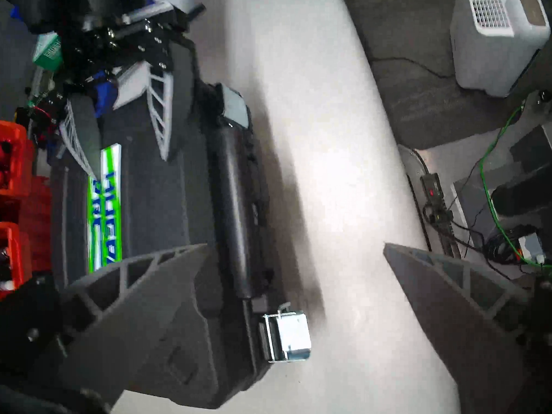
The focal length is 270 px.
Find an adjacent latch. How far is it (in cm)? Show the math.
Position in the image: (286, 339)
Edge pixels: (280, 305), (289, 361)
Size in the image = √((289 − 280)² + (361 − 305)²) = 57 px
Physical size ≈ 4.1 cm
Depth = focal length × physical size / size in the image = 270 × 4.1 / 57 = 19.4 cm
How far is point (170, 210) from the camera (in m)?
0.183
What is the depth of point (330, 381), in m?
0.227
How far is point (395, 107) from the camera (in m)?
1.145
